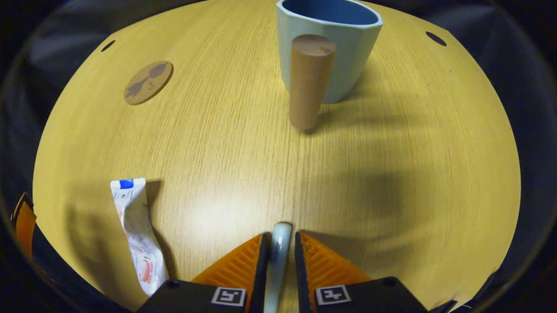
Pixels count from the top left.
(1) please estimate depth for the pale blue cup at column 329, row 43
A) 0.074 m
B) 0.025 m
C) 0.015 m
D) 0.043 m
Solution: A) 0.074 m
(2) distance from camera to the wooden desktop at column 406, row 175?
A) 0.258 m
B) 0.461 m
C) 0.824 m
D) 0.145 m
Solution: D) 0.145 m
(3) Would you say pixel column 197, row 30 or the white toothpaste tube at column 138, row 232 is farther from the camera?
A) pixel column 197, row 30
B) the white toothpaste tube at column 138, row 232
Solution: A) pixel column 197, row 30
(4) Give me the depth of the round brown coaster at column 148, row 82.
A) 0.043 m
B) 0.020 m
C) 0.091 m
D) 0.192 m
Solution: D) 0.192 m
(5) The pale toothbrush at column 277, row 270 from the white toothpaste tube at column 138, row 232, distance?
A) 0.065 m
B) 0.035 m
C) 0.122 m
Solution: C) 0.122 m
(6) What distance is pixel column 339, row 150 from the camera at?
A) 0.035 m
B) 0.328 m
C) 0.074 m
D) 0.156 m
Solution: D) 0.156 m
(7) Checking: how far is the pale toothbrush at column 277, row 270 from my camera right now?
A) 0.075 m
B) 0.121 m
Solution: B) 0.121 m
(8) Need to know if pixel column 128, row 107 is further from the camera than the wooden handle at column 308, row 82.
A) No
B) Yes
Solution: B) Yes
